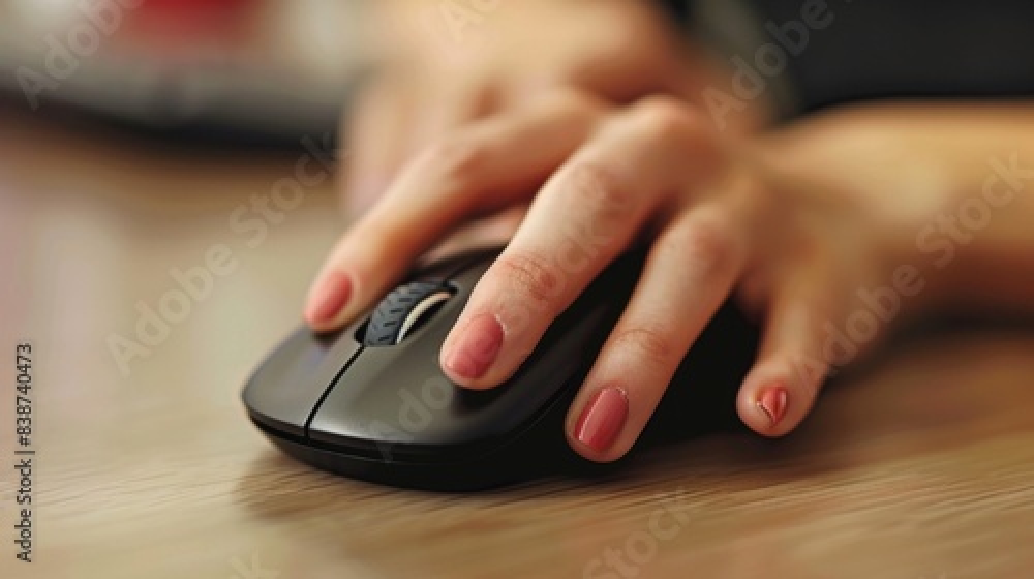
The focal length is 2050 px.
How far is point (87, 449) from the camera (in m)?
0.376
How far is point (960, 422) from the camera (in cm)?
38.0
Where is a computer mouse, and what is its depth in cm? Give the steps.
Position in the image: (458, 427)
Opposite edges: (247, 406), (751, 356)
Apparent span = sqrt((751 - 247)^2 + (406 - 356)^2) = 506 px
Real span: about 8.7 cm
Distance from the camera = focal length * real span / apparent span = 2050 * 8.7 / 506 = 35.2 cm
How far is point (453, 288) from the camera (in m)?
0.372
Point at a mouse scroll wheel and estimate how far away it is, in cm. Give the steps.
Position in the image: (404, 311)
Opposite edges: (362, 342), (441, 284)
Apparent span = sqrt((441 - 362)^2 + (342 - 284)^2) = 98 px
Real span: about 1.7 cm
Distance from the camera = focal length * real span / apparent span = 2050 * 1.7 / 98 = 35.6 cm
